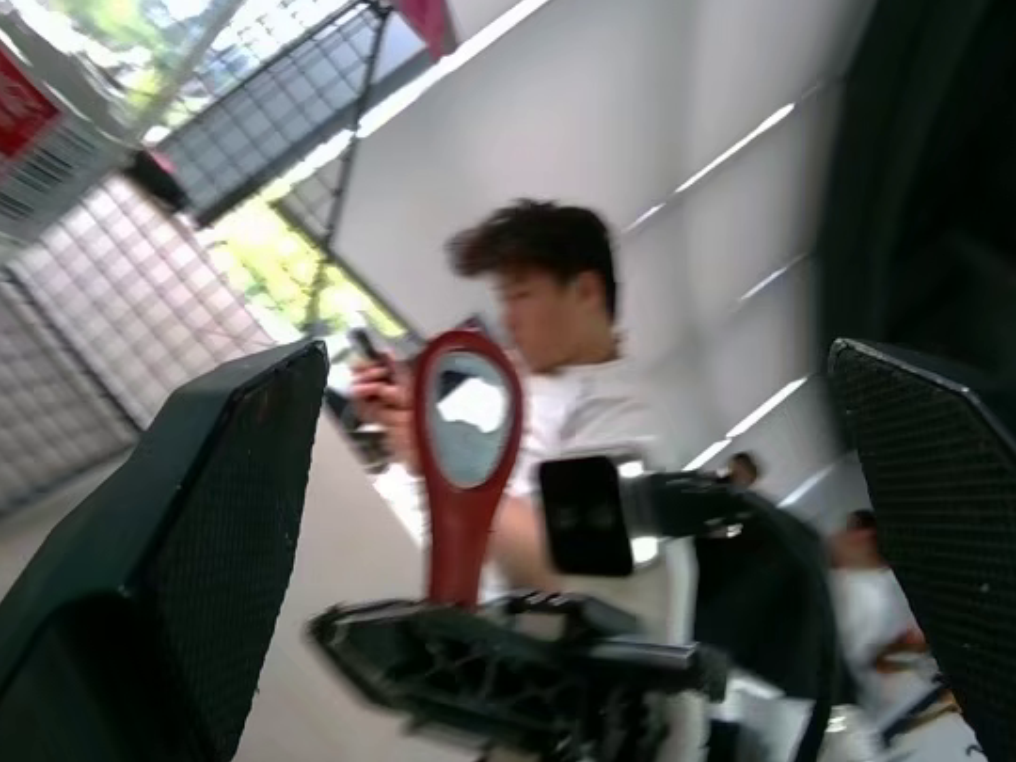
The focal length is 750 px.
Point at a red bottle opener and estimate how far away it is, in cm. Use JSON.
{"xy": [467, 461], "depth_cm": 20.7}
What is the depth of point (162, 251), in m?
0.544
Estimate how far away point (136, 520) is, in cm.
6.0
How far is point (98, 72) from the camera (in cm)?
16.8
